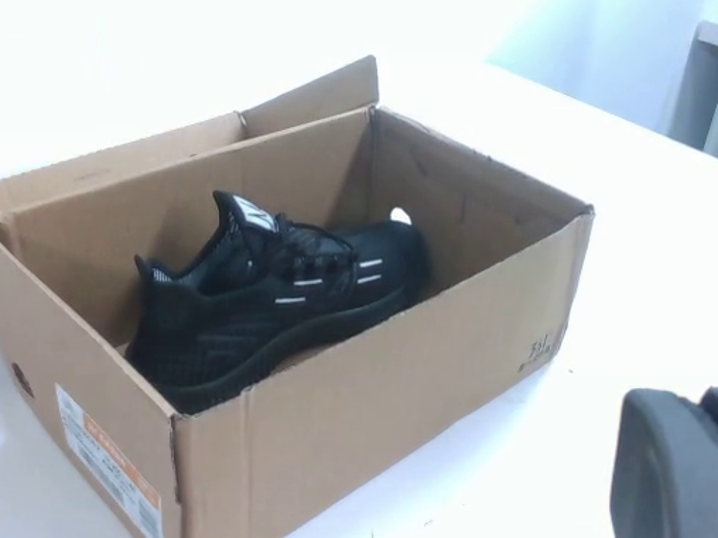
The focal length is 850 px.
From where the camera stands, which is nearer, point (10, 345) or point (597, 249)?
point (10, 345)

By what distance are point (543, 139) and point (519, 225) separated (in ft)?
1.234

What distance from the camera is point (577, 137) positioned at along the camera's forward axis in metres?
0.962

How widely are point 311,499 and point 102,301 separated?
0.680ft

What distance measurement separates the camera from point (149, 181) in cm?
55.3

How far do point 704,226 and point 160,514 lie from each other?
1.995ft

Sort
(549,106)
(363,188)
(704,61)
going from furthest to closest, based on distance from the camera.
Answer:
(704,61), (549,106), (363,188)

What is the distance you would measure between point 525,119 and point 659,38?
0.555 meters

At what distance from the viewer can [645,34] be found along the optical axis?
137.3 centimetres

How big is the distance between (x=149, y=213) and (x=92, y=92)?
28.7cm

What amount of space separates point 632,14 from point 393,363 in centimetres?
105.4

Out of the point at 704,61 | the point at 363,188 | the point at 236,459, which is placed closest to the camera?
the point at 236,459

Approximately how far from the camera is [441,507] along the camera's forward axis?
500 mm

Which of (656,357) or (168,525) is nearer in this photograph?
(168,525)

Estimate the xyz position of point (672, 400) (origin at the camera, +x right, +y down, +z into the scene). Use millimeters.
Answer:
(39, 16, 107)

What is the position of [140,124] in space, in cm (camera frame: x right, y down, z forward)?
(-21.5, -14.2, 85.1)

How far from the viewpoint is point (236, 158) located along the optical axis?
23.34 inches

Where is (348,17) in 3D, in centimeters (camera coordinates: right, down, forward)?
(-1.2, -28.0, 95.9)

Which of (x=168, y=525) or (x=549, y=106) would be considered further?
(x=549, y=106)

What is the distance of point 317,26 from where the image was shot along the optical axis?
3.071ft

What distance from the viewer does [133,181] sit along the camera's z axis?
0.545 m

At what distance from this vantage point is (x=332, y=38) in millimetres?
959

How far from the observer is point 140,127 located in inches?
33.54
